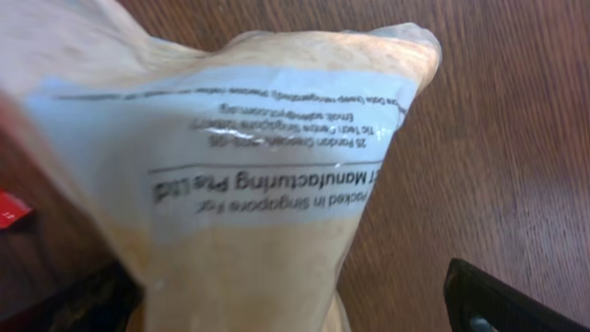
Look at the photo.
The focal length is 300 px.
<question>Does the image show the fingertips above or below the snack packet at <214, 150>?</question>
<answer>below</answer>
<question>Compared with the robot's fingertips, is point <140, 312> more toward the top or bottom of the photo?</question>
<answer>bottom</answer>
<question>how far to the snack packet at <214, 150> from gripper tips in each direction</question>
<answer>0.012 m left, 0.053 m up and 0.027 m back</answer>
